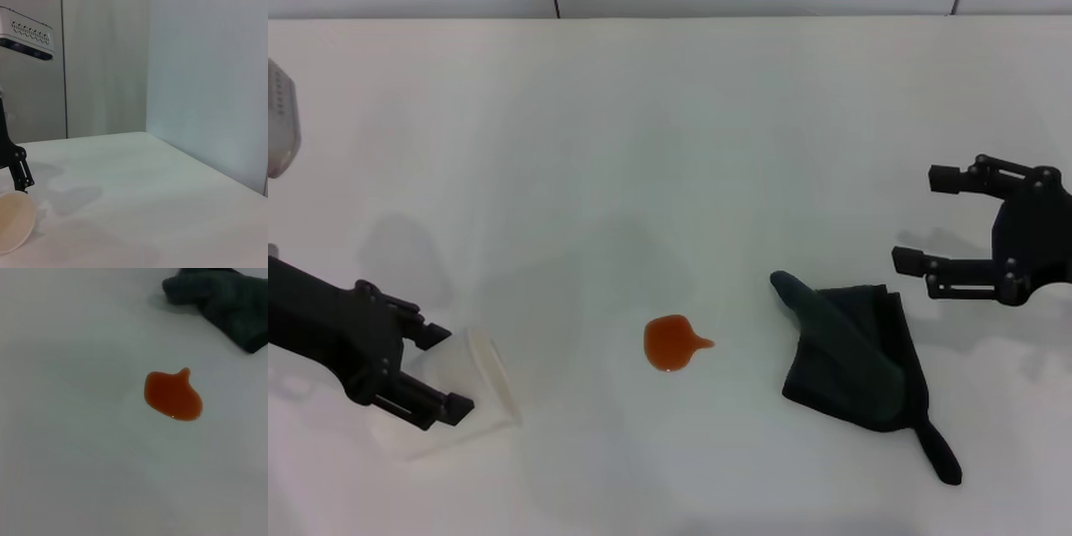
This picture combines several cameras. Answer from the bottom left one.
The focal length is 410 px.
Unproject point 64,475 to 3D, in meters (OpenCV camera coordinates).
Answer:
(-0.042, 0.044, 0.243)

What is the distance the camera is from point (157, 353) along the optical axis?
32.5cm

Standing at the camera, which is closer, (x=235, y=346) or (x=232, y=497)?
(x=232, y=497)

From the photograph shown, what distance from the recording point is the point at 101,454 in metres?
0.259

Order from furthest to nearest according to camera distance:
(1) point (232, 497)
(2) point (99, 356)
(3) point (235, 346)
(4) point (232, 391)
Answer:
(3) point (235, 346)
(4) point (232, 391)
(2) point (99, 356)
(1) point (232, 497)

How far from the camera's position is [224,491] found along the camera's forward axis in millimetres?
277

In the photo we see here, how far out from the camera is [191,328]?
356 millimetres

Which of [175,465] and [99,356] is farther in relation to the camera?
[99,356]

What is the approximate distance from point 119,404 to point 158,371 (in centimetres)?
4.9

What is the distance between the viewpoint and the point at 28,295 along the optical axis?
0.312 meters

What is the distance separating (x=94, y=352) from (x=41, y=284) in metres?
0.073

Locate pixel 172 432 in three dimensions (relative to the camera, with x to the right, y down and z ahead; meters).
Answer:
(0.027, 0.021, 0.288)

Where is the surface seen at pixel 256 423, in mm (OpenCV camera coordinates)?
(94, 17, 321)

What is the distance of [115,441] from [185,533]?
7.1 centimetres

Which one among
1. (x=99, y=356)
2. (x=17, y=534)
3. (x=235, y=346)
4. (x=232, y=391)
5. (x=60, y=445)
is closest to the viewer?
(x=17, y=534)

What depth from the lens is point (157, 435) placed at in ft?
0.928

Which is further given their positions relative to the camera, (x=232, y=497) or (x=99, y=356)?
(x=99, y=356)

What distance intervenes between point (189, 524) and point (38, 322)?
0.177m

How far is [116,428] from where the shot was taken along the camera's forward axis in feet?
0.898

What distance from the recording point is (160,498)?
0.257 m

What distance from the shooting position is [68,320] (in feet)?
1.024

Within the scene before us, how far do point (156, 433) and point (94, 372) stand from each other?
63 mm

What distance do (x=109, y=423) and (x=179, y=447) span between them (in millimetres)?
51
